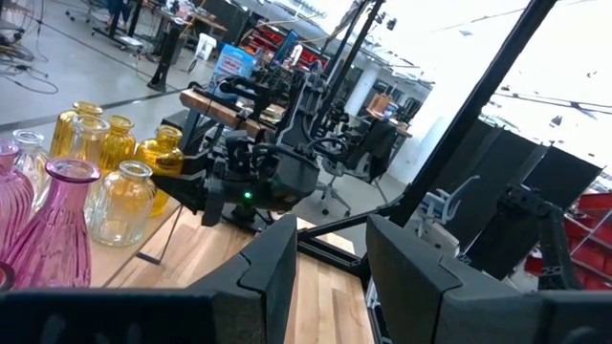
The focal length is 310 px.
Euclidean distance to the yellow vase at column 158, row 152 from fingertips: 0.378 meters.
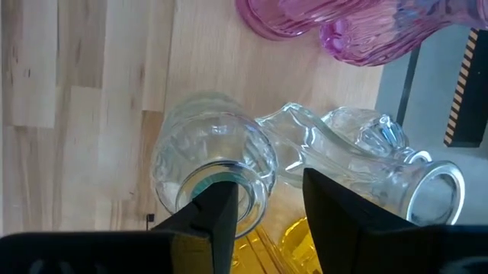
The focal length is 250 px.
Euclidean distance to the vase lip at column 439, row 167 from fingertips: 0.065 meters.
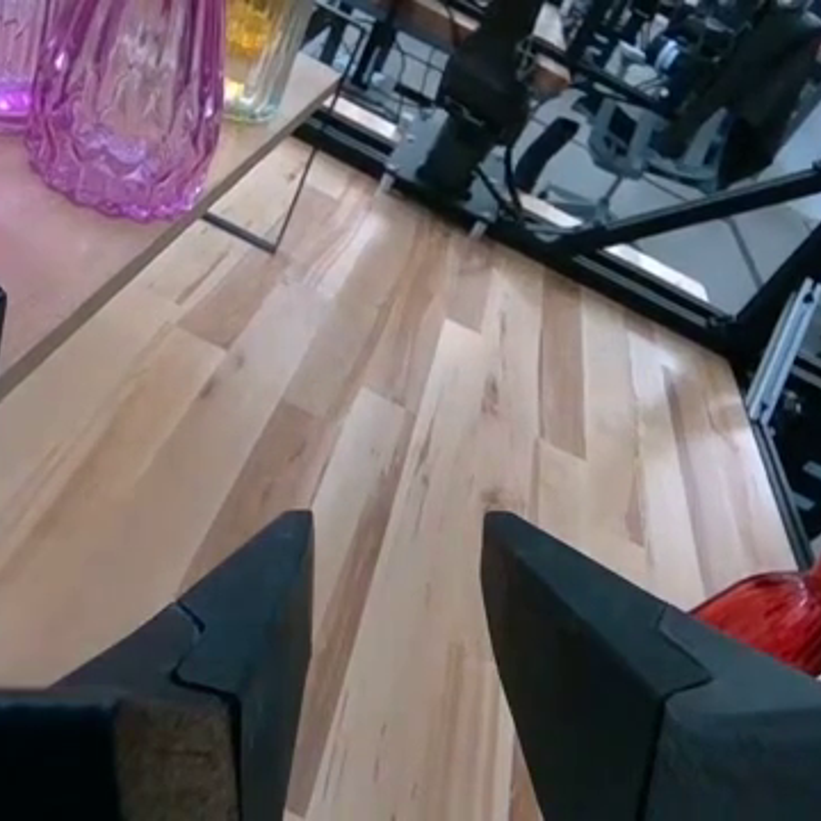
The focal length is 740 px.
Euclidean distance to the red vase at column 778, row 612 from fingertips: 0.376 meters.
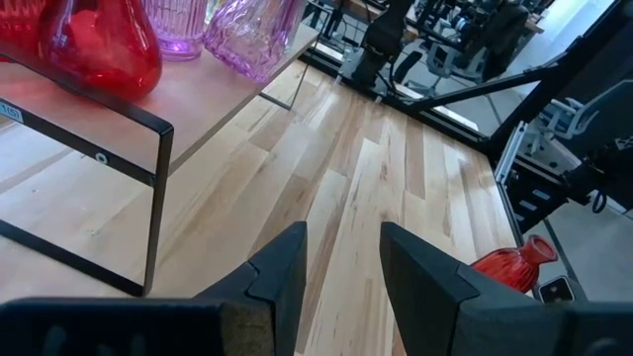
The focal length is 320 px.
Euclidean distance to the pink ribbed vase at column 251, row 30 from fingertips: 0.216 meters.
